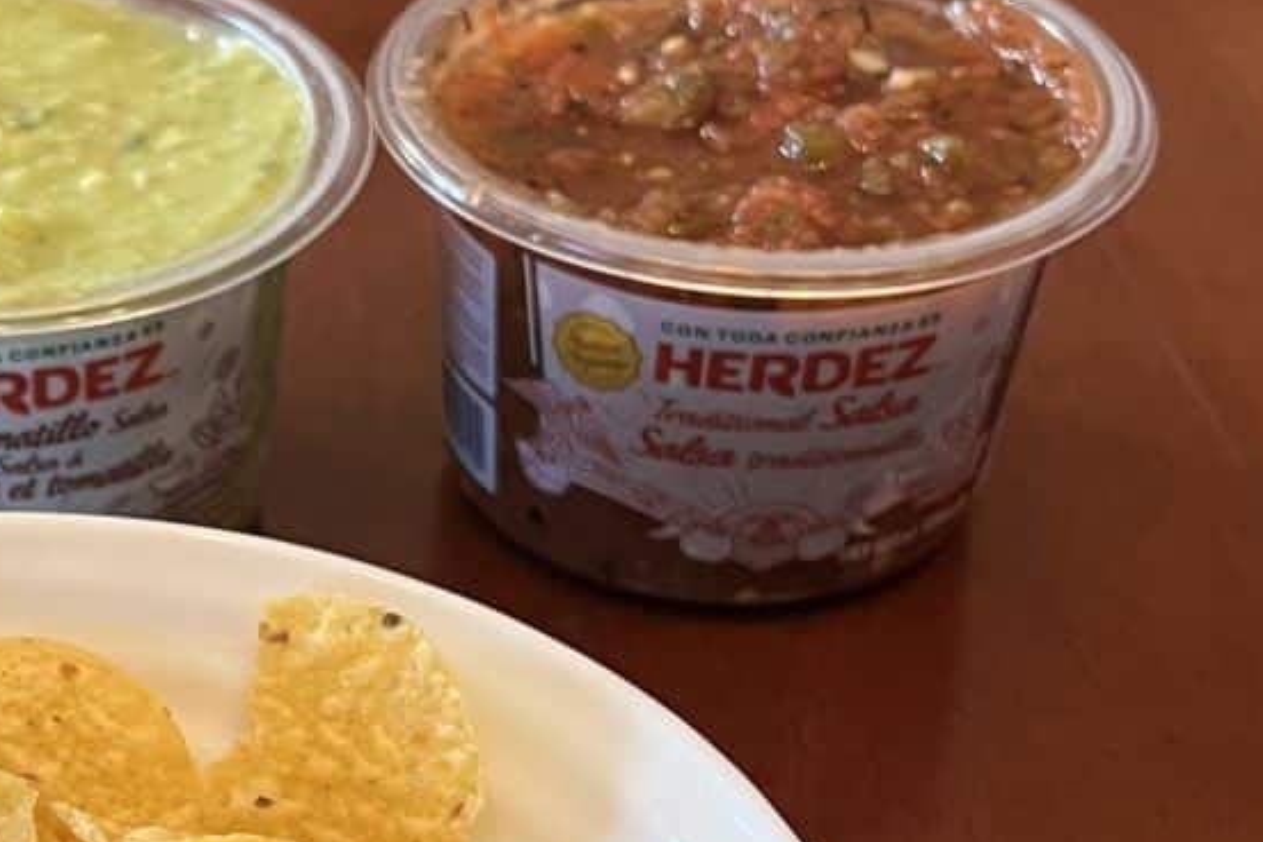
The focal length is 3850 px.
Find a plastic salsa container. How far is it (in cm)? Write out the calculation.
Location: (740, 335)
Edge pixels: (447, 424), (1152, 115)
Span in the image = √((1152 - 447)² + (424 - 115)²) = 770 px
True span ≈ 11.1 cm
Depth = focal length · true span / span in the image = 3850 · 11.1 / 770 = 55.5 cm
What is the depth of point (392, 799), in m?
0.495
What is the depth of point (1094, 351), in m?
0.622
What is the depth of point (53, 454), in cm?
55.7
